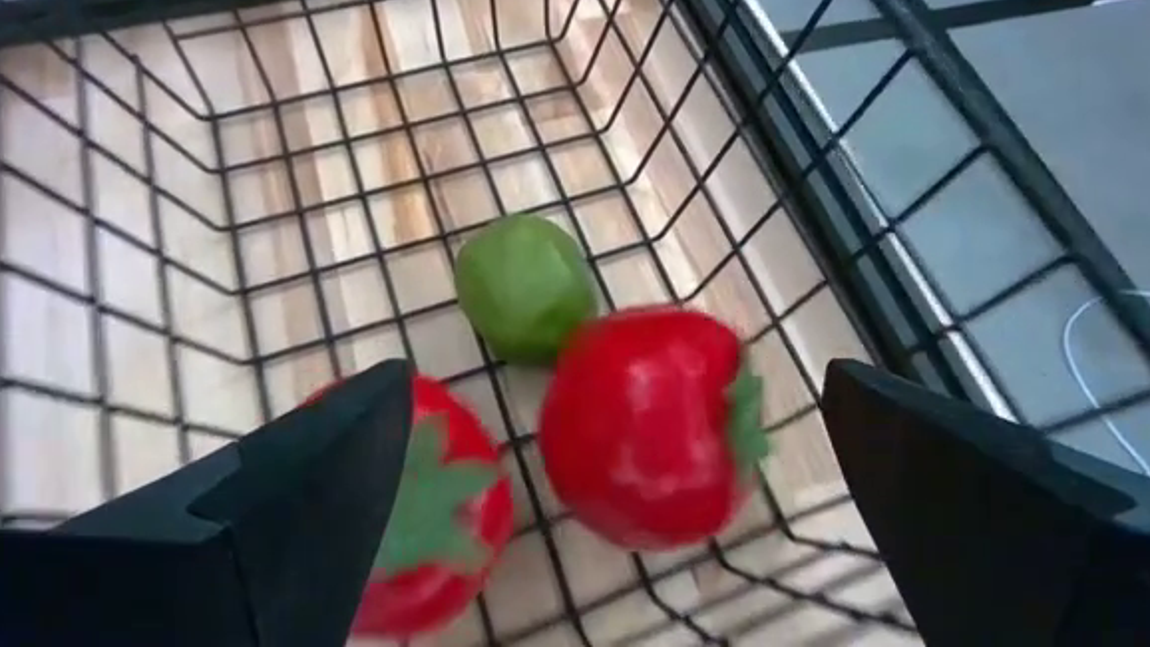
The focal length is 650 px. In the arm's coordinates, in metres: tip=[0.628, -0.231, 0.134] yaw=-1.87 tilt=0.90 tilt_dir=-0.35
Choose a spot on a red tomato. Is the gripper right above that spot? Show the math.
Red tomato: at (649, 434)
Going straight down, the gripper lands at: (601, 487)
Gap right in the image: about 0.011 m
Gap up in the image: about 0.011 m
Image right, in the arm's axes = (cos(yaw), sin(yaw)) = (cos(-1.87), sin(-1.87)) = (-0.295, -0.956)
Image up, in the arm's axes = (-sin(yaw), cos(yaw)) = (0.956, -0.295)
Move = gap right * image right + gap up * image up = 0.011 * (-0.295, -0.956) + 0.011 * (0.956, -0.295) = (0.007, -0.014) m
Goal = tip + move = (0.628, -0.231) + (0.007, -0.014) = (0.635, -0.245) m
Distance to move = sqrt(0.007^2 + (-0.014)^2) = 0.016 m
Lined up (within 0.02 m)? 0.016 < 0.02, so yes
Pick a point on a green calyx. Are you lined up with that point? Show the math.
Green calyx: at (747, 438)
Going straight down, the gripper lands at: (601, 487)
Gap right in the image: about 0.040 m
Gap up in the image: about 0.014 m
Image right, in the arm's axes = (cos(yaw), sin(yaw)) = (cos(-1.87), sin(-1.87)) = (-0.295, -0.956)
Image up, in the arm's axes = (-sin(yaw), cos(yaw)) = (0.956, -0.295)
Move = gap right * image right + gap up * image up = 0.040 * (-0.295, -0.956) + 0.014 * (0.956, -0.295) = (0.002, -0.042) m
Goal = tip + move = (0.628, -0.231) + (0.002, -0.042) = (0.630, -0.273) m
Distance to move = sqrt(0.002^2 + (-0.042)^2) = 0.042 m
Lined up (within 0.02 m)? 0.042 >= 0.02, so no
